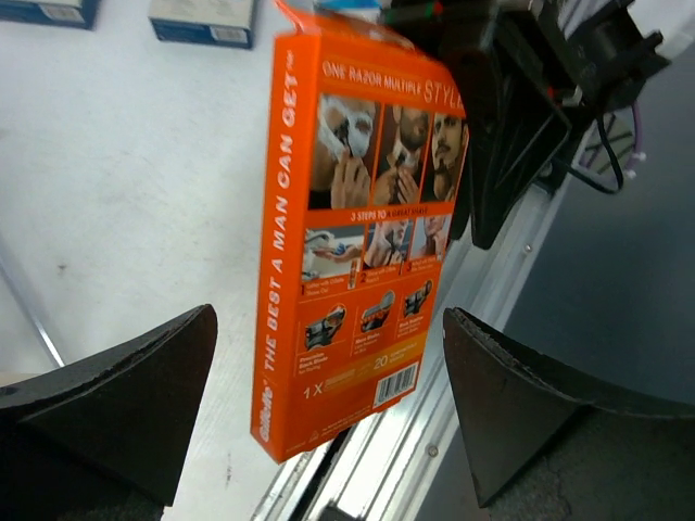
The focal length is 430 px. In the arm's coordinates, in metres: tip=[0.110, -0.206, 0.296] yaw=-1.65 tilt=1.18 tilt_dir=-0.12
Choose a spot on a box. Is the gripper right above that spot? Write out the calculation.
Box: pixel (367, 140)
Going straight down, the gripper lands at: (326, 327)
Error right in the image ~ 0.012 m
Error up in the image ~ 0.064 m
Image right, in the arm's axes = (cos(yaw), sin(yaw)) = (cos(-1.65), sin(-1.65)) = (-0.079, -0.997)
Image up, in the arm's axes = (-sin(yaw), cos(yaw)) = (0.997, -0.079)
Move = error right * image right + error up * image up = 0.012 * (-0.079, -0.997) + 0.064 * (0.997, -0.079) = (0.063, -0.017) m
Goal = tip + move = (0.110, -0.206) + (0.063, -0.017) = (0.173, -0.223) m
Distance to move = sqrt(0.063**2 + (-0.017)**2) = 0.065 m
Lined up (within 0.02 m)? 0.065 >= 0.02, so no
